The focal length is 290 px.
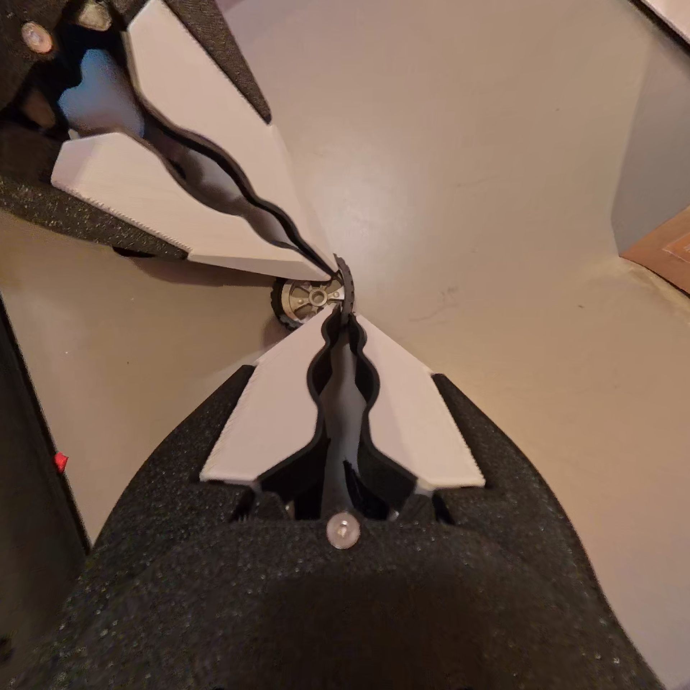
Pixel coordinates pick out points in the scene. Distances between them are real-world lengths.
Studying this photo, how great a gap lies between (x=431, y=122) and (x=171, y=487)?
214mm

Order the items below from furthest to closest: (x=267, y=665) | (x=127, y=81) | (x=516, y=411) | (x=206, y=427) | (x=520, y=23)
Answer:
(x=520, y=23), (x=516, y=411), (x=127, y=81), (x=206, y=427), (x=267, y=665)

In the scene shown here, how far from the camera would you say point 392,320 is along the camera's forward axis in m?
0.154

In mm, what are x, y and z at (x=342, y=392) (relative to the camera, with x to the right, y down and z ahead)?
(-1, 25, 150)

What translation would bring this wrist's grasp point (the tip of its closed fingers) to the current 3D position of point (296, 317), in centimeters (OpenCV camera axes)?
(-2.6, 0.0, 0.3)

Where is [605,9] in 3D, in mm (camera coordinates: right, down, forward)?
(157, -203, 175)

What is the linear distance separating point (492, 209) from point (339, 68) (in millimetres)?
131

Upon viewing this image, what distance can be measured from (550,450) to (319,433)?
128 millimetres

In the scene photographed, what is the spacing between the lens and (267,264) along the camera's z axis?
125mm

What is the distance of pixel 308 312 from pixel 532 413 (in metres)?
0.124

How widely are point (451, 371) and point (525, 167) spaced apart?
12.4cm

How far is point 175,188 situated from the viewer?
0.101 meters

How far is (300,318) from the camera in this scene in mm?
155

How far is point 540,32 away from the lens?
0.576ft

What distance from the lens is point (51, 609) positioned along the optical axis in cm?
12.6

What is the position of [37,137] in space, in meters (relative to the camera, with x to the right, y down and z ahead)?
(-0.088, -0.060, 0.083)

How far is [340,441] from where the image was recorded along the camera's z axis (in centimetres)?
14.6

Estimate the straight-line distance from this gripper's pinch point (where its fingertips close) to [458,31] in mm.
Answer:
195

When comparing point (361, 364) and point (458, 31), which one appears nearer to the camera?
point (361, 364)

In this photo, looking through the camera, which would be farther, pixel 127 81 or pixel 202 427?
pixel 127 81

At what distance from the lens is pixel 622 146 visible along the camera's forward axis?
161mm

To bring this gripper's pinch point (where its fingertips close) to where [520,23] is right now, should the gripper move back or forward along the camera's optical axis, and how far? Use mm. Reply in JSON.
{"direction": "forward", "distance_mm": 25}

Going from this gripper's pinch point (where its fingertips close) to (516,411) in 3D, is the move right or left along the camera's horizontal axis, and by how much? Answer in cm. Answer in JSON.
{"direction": "right", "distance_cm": 8.4}

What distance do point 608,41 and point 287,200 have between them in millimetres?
223

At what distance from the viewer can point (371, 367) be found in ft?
0.323

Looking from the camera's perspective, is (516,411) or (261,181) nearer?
(261,181)

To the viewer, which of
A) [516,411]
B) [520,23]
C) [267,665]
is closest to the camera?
[267,665]
